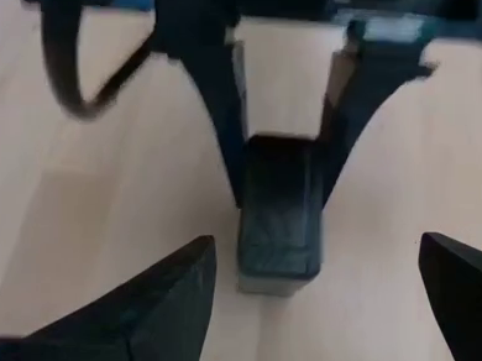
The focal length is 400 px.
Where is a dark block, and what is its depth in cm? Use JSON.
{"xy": [282, 191], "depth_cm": 15.7}
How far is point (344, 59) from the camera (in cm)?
16.0
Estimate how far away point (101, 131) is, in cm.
25.6
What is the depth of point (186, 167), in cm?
24.8
